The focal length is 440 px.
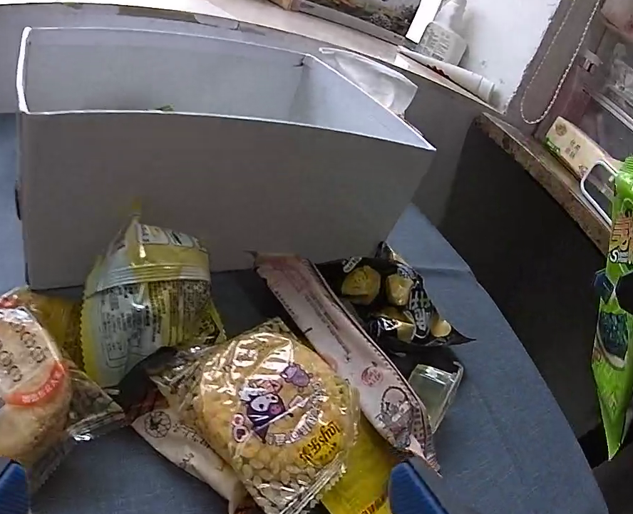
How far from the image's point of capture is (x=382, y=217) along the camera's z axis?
35.7cm

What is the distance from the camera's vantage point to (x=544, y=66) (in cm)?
71.8

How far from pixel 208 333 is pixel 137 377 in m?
0.05

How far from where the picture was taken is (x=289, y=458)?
0.580ft

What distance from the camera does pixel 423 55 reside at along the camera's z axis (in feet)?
2.63

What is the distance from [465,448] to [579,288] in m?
1.12

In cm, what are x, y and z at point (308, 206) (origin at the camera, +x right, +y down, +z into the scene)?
(-0.5, -3.5, 30.5)

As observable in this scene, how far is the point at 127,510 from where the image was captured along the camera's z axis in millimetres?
161

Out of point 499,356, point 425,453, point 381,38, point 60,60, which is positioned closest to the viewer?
point 425,453

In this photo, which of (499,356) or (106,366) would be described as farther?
(499,356)

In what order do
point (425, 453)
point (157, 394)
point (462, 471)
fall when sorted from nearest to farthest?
1. point (157, 394)
2. point (425, 453)
3. point (462, 471)

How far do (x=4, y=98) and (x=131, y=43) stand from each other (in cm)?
18.1

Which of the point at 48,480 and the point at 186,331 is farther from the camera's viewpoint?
the point at 186,331

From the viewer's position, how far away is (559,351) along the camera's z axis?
3.987ft

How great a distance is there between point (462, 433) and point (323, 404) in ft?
0.49

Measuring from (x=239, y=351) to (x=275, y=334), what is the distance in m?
0.03

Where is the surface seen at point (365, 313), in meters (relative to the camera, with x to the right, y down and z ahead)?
(0.035, 0.038, 0.304)

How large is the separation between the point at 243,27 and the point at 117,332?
0.43m

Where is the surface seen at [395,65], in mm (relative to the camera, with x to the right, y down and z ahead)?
(132, -291, 617)

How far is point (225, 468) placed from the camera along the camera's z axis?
179mm

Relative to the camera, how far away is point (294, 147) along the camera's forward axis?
10.30 inches

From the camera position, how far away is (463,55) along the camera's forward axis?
2.760 ft

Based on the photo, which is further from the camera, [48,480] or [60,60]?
[60,60]
